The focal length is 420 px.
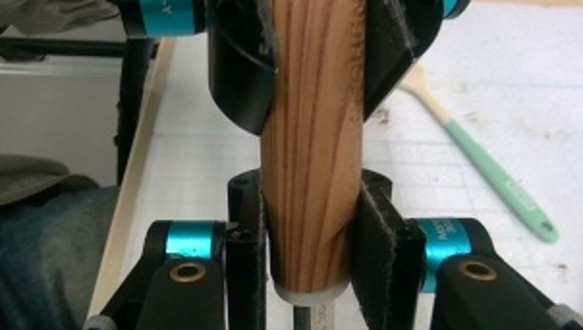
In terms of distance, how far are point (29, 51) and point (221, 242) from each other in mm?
1607

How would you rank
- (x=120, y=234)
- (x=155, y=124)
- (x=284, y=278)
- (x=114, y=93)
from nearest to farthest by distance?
(x=284, y=278) < (x=120, y=234) < (x=155, y=124) < (x=114, y=93)

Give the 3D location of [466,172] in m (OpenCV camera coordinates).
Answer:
(0.120, 0.006, 0.299)

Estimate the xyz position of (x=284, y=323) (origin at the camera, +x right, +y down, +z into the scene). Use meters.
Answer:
(-0.004, 0.084, 0.219)

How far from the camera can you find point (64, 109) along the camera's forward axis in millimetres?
1233

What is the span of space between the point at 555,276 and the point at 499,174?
0.239ft

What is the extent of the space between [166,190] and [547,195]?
0.831ft

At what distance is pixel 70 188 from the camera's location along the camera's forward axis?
39.5 centimetres

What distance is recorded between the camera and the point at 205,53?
1.214 ft

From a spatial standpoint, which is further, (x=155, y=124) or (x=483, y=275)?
(x=155, y=124)

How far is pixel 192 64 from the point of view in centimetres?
35.8

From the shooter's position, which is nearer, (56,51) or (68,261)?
(68,261)

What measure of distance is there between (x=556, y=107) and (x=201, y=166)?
28.7 centimetres

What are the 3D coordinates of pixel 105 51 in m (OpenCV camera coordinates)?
(-0.626, -0.382, 1.386)

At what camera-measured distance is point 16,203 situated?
35.9 centimetres

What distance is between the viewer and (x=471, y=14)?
1.446 ft

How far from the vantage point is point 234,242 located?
0.074 m

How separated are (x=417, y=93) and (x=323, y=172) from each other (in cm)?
28.7

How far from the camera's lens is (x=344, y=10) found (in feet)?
0.243

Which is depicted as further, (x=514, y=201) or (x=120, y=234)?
(x=514, y=201)

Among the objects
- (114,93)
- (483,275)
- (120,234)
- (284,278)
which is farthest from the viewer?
(114,93)

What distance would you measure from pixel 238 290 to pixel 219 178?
20.9 cm

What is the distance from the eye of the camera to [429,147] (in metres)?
0.312
